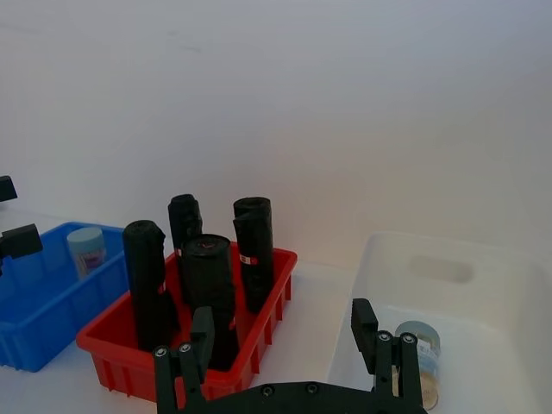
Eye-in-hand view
What does the black roll at column 252, row 210 measure across (centimetres)? -> About 4 cm
